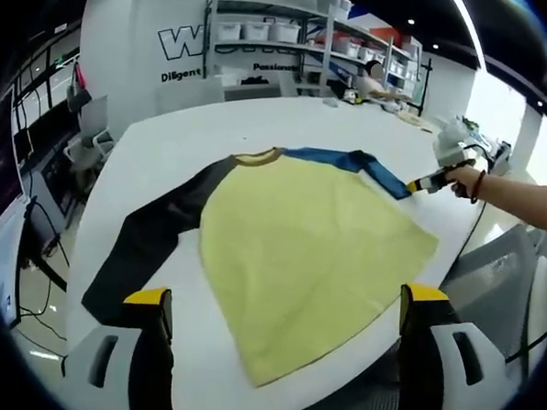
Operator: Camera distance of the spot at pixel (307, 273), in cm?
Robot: 23.8cm.
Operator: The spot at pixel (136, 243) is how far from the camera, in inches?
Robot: 9.6in from the camera.
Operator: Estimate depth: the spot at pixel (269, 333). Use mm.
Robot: It's 180mm away.
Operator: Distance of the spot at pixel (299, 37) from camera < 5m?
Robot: yes
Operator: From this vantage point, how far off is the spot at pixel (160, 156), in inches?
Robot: I'd say 18.7in.
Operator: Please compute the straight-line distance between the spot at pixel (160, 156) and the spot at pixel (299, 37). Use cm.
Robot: About 299.3cm apart.
